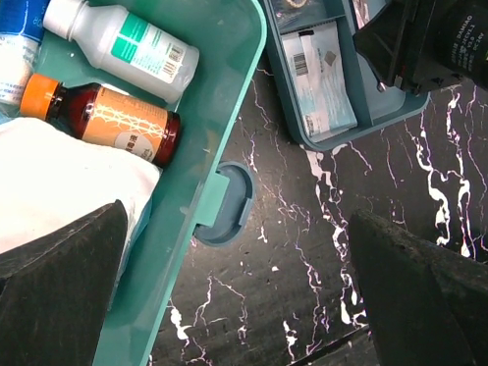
**Where does the white bottle located at 119,42 sit laterally compared with the fingertips?
a) 77 mm right b) 77 mm left**
b) 77 mm left

**Find the left/right offset of the brown bottle located at 99,116 relative to the tips of the gripper.
a) 87 mm right b) 87 mm left**
b) 87 mm left

**Give the along-axis distance from the fingertip plane to the brown bottle located at 99,116.
a) 97 mm b) 54 mm c) 309 mm d) 173 mm**
a) 97 mm

**how much further forward from the fingertips to the white bottle located at 119,42
a) 239 mm b) 137 mm c) 419 mm**
b) 137 mm

